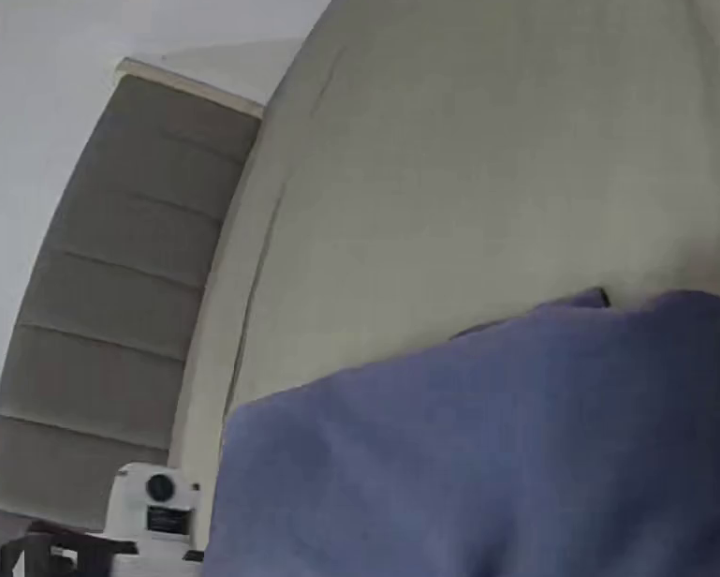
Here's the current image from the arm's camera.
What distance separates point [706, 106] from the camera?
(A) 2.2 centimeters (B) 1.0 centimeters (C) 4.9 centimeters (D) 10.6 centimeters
(D) 10.6 centimeters
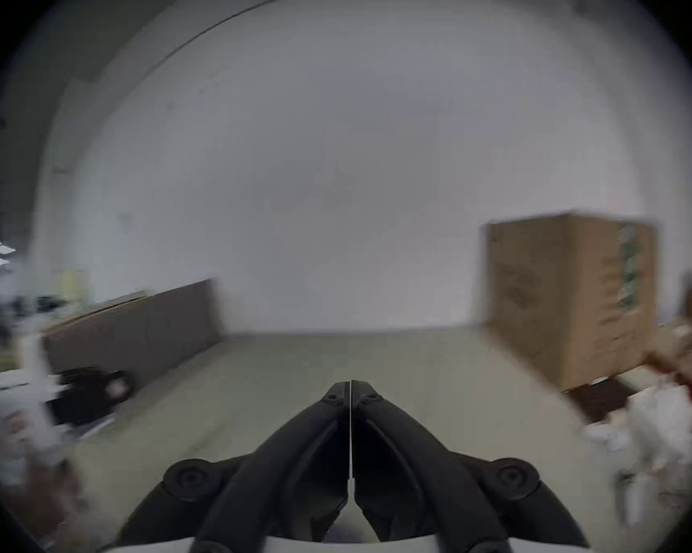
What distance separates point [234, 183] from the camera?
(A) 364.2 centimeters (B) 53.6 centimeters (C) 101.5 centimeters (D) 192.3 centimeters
(C) 101.5 centimeters
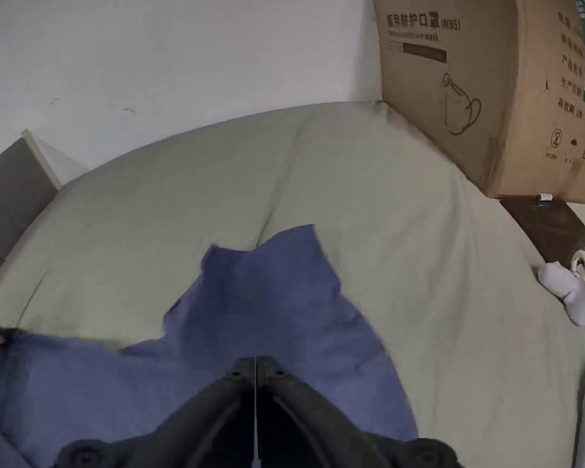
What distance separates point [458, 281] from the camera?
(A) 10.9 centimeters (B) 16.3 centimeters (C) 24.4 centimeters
(C) 24.4 centimeters
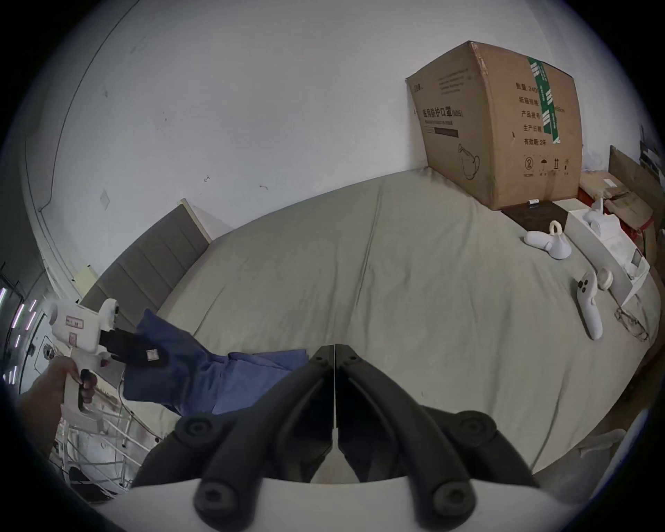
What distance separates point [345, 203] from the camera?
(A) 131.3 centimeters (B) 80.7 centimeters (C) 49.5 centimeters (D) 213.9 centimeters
(B) 80.7 centimeters
